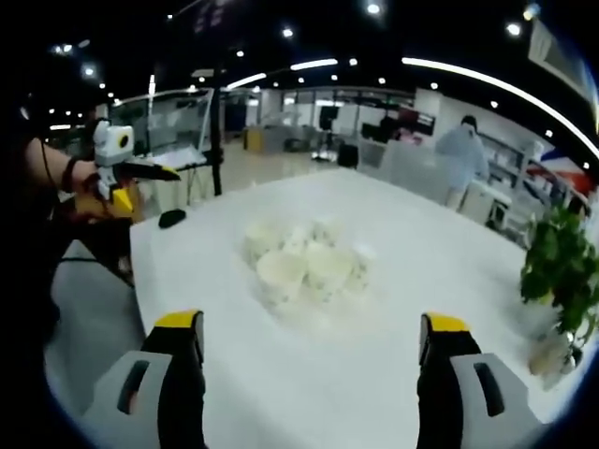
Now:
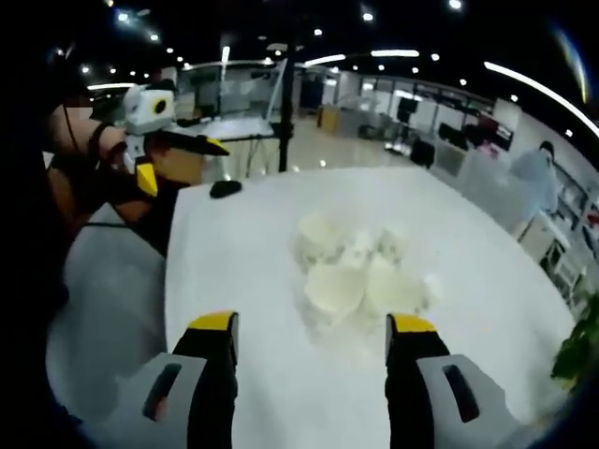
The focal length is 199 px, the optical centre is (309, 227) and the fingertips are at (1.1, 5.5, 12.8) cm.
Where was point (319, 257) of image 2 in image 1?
[264, 253]
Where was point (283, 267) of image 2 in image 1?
[236, 270]
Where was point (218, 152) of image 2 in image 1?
[172, 178]
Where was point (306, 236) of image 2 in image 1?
[252, 238]
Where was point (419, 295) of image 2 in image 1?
[356, 263]
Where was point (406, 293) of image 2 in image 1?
[342, 262]
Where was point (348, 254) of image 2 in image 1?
[288, 246]
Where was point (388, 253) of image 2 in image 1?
[322, 237]
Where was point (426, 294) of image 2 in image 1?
[362, 261]
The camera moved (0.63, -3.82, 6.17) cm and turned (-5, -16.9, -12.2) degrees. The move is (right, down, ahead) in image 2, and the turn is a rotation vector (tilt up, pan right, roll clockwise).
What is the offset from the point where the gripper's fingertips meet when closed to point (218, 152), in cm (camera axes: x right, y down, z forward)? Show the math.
Same point in image 1: (172, 178)
Lens distortion: too large to triangulate
Depth ~ 24.3 cm
Right of the camera ~ -12.7 cm
Down from the camera ~ -10.4 cm
From the fingertips = (right, down, depth) - fingertips = (-12.7, -10.4, 24.3) - (1.1, 5.5, 12.8) = (-13.8, -15.9, 11.5) cm
Would the fingertips close on that exact spot? no
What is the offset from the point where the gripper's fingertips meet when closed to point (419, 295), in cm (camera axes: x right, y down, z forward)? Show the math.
Same point in image 1: (356, 263)
Lens distortion: too large to triangulate
Depth ~ 24.2 cm
Right of the camera ~ 15.8 cm
Down from the camera ~ 9.7 cm
From the fingertips = (right, down, depth) - fingertips = (15.8, 9.7, 24.2) - (1.1, 5.5, 12.8) = (14.7, 4.2, 11.4) cm
Would the fingertips close on that exact spot? no
